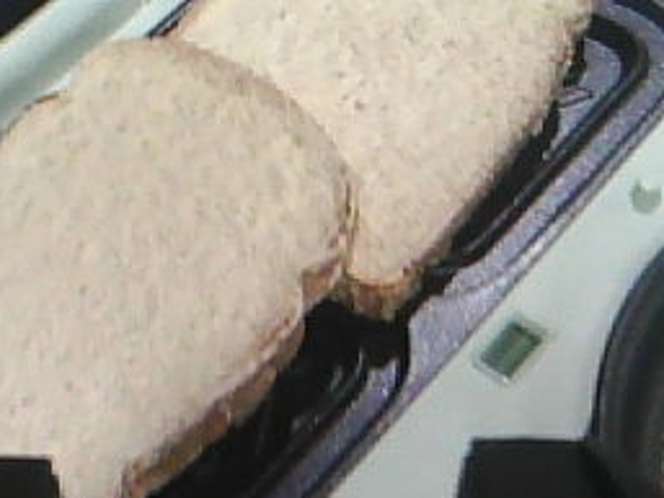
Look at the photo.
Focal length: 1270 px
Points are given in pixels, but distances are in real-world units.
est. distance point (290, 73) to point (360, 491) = 11.9 cm.
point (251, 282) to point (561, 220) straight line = 8.7 cm.
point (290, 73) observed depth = 34.8 cm.
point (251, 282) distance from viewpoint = 29.1 cm.
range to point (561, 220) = 32.9 cm.
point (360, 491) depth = 29.3 cm.
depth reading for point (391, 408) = 30.4 cm.
